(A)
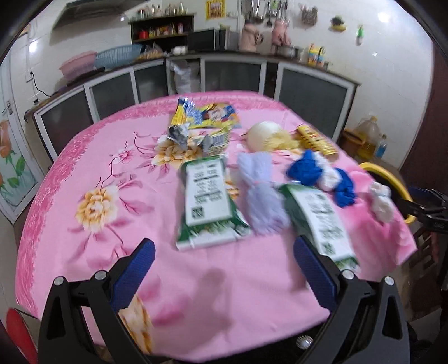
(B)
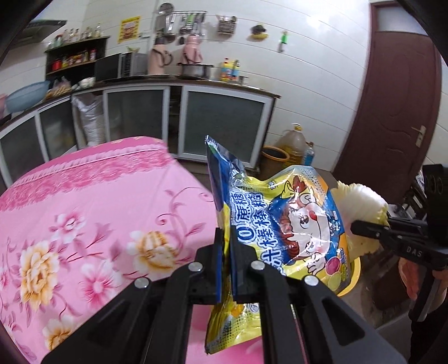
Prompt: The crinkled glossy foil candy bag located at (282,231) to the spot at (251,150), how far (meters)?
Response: 1.19

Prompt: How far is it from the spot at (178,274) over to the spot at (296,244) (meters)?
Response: 0.12

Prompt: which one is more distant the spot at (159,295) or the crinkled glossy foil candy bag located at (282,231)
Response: crinkled glossy foil candy bag located at (282,231)

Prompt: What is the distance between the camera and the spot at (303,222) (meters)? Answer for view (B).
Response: 0.16

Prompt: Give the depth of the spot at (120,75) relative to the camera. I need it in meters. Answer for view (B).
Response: 1.04

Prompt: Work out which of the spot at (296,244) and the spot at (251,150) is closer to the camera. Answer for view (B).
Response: spot at (296,244)

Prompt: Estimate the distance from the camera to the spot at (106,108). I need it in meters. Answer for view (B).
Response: 1.07

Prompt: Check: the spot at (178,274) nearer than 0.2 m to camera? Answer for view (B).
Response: yep

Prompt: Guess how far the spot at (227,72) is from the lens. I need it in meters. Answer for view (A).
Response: 1.27

